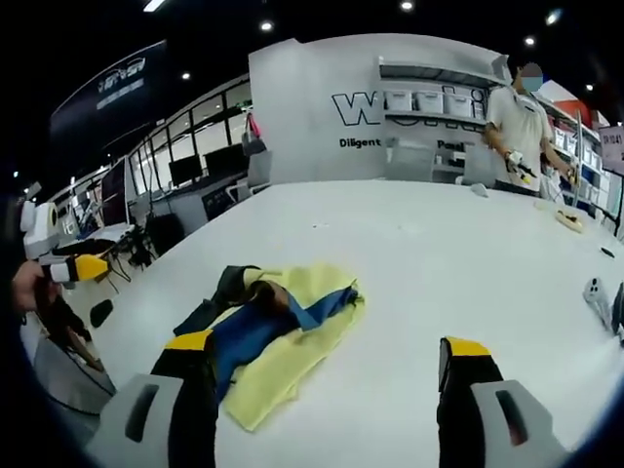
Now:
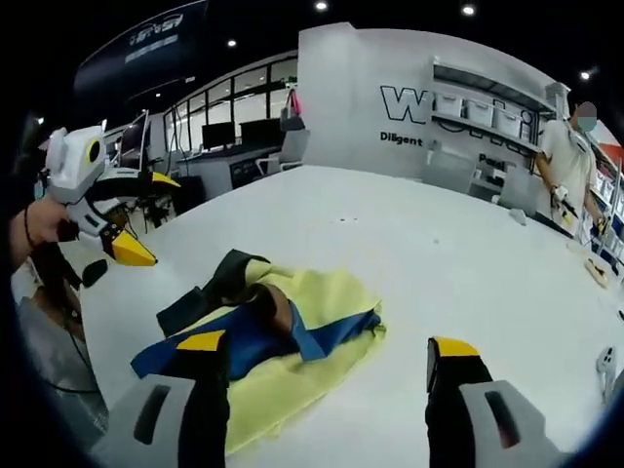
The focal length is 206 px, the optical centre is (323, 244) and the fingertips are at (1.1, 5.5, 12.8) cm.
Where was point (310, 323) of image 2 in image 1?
[304, 303]
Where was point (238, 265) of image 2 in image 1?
[236, 275]
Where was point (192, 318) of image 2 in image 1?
[205, 323]
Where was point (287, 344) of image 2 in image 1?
[289, 322]
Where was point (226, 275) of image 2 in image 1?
[228, 284]
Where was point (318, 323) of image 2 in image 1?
[309, 303]
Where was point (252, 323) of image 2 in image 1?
[257, 313]
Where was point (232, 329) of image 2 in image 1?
[242, 321]
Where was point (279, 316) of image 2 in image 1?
[278, 302]
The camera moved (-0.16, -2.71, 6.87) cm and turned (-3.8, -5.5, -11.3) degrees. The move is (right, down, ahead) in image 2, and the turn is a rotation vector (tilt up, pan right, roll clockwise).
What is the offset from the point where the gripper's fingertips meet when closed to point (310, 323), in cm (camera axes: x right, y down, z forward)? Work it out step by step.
In image 1: (304, 303)
Lens distortion: small
Corrected for the turn = (304, 303) rotated by (3.8, 5.5, 11.3) degrees = (314, 285)
Parallax in y = 285 - 323 = -38 px
Pixels from centre = 285 - 244 = 41 px
Depth = (focal length · move down - pixels from centre · move ahead) / parallax = (206 · (-2.71) - 41 · 6.87) / (-38) = (-558.26 - 281.67) / (-38) = -839.93 / (-38) = 22.1 cm
Right of the camera ≈ -1.5 cm
Down from the camera ≈ 8.9 cm
From the fingertips = (right, down, depth) - fingertips = (-1.5, 8.9, 22.1) - (1.1, 5.5, 12.8) = (-2.6, 3.4, 9.3) cm
Would closing now pinch that exact spot? no
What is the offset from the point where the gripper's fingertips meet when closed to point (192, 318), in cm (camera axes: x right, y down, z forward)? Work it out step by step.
In image 1: (205, 323)
Lens distortion: too large to triangulate
Estimated depth ≈ 19.9 cm
Right of the camera ≈ -15.8 cm
Down from the camera ≈ 8.9 cm
From the fingertips = (right, down, depth) - fingertips = (-15.8, 8.9, 19.9) - (1.1, 5.5, 12.8) = (-16.9, 3.4, 7.1) cm
Would closing now pinch that exact spot? no
